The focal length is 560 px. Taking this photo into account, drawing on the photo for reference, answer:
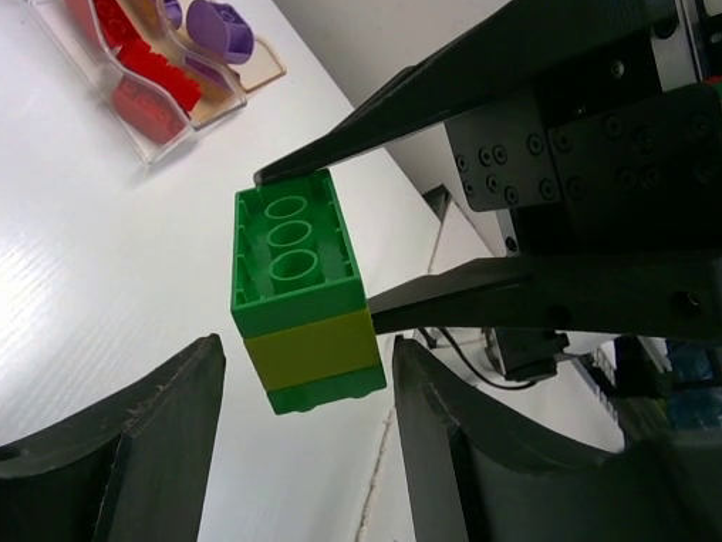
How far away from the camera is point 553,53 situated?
0.14 meters

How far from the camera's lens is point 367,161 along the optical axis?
2.385 ft

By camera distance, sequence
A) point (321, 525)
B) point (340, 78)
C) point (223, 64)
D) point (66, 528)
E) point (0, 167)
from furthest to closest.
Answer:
1. point (340, 78)
2. point (223, 64)
3. point (321, 525)
4. point (0, 167)
5. point (66, 528)

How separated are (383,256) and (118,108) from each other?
1.115 ft

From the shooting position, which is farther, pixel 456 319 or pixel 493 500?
pixel 456 319

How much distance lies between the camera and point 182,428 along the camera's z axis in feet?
0.36

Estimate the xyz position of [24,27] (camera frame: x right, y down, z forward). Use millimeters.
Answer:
(-249, -180, 399)

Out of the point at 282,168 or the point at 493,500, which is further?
the point at 282,168

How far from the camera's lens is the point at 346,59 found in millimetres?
769

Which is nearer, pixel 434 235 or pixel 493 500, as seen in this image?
pixel 493 500

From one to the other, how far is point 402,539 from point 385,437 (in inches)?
3.66

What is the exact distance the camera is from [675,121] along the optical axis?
13.9 cm

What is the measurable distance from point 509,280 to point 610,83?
0.200ft

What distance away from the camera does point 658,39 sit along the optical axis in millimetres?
140

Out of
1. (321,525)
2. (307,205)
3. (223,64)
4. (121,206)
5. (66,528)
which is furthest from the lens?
(223,64)

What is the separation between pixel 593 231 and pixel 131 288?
319 mm

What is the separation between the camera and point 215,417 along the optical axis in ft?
0.47

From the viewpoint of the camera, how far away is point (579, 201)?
17.4 cm

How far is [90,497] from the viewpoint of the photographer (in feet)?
0.22

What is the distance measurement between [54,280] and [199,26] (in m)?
0.27

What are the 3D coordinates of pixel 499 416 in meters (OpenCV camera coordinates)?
(0.022, 0.024, 0.091)

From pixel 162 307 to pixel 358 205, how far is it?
32.0cm

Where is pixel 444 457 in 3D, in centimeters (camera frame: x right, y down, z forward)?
(1.3, 3.0, 8.9)
